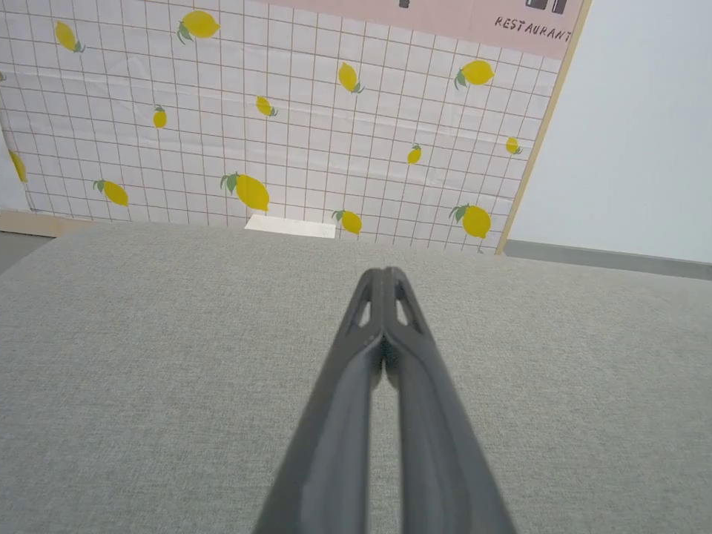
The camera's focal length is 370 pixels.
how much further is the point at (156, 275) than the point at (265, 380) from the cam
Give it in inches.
3.6 inches
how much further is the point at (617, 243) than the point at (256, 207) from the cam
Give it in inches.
9.8 inches
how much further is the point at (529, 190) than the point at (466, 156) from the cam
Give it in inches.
8.5 inches
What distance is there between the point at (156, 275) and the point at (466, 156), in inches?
29.3 inches
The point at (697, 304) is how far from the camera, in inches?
16.4 inches
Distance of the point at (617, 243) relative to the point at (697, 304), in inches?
35.8 inches
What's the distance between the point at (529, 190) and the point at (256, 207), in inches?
31.3 inches
